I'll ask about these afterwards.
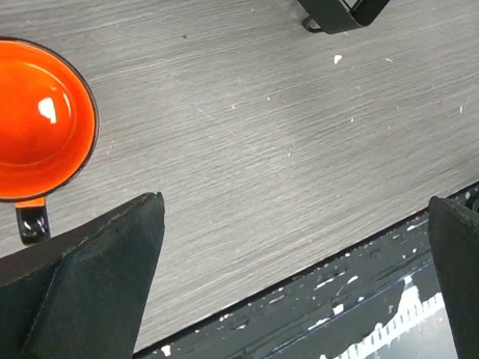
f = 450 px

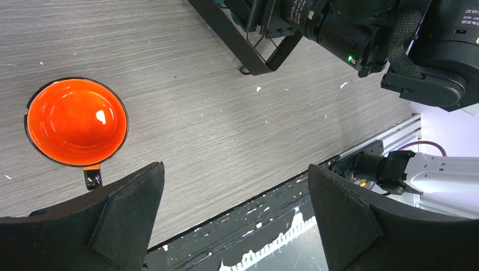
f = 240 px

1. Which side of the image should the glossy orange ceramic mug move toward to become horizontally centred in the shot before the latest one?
right
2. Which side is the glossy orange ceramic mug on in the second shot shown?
left
